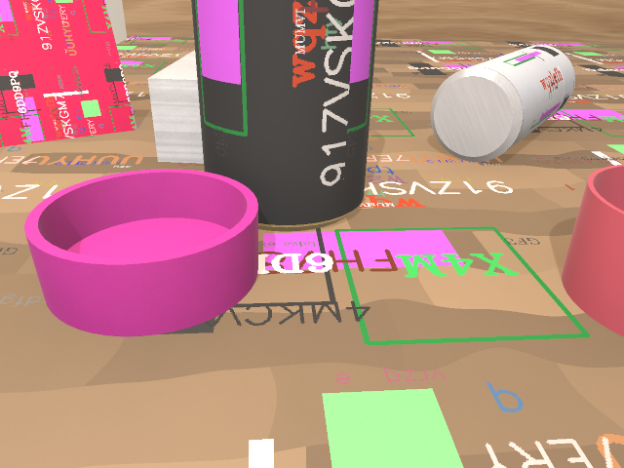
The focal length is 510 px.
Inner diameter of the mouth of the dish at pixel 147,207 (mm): 67 millimetres
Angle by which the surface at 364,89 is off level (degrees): 90°
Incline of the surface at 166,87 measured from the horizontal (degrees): 90°
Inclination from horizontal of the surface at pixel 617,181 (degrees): 90°
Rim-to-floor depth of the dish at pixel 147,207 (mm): 20 millimetres
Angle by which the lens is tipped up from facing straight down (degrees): 62°
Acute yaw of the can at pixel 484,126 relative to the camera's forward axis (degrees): 36°
